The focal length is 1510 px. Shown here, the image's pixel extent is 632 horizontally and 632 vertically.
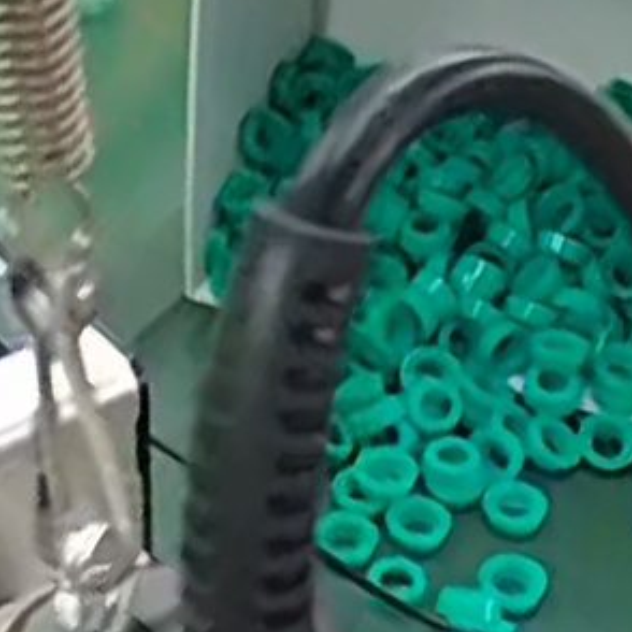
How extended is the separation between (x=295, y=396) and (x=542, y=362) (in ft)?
1.513

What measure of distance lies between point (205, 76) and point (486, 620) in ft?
0.776

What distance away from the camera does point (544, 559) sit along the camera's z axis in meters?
0.510

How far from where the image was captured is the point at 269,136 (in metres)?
0.634

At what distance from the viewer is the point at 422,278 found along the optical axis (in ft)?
1.930

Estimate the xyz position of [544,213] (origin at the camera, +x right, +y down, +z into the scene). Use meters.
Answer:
(0.091, -0.040, 0.601)

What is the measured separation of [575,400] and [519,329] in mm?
34

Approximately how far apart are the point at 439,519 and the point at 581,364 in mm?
88

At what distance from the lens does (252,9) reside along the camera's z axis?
1.968ft

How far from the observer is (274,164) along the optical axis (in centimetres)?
63.0

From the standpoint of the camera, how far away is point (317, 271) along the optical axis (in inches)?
4.50

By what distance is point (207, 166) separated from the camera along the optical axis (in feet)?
1.971

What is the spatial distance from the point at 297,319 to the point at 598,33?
0.522 metres

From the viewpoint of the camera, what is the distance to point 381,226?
0.590 metres

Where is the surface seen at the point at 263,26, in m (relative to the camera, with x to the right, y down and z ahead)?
(-0.022, -0.119, 0.623)

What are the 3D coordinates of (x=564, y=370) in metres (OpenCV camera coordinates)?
(0.093, 0.021, 0.566)

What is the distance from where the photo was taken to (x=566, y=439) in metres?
0.556

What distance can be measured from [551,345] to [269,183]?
13.5cm
